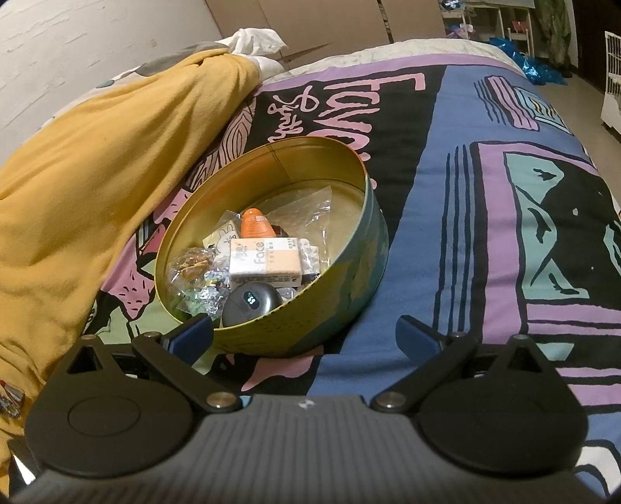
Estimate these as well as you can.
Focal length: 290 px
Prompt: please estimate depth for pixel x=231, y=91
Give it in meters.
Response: 0.684 m.

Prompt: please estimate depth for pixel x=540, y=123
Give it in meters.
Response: 0.314 m.

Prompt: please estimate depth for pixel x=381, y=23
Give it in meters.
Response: 1.539 m.

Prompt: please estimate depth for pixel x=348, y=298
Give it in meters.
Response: 0.253 m.

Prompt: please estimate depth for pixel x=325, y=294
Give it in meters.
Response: 0.231 m.

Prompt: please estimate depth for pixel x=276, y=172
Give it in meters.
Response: 0.432 m.

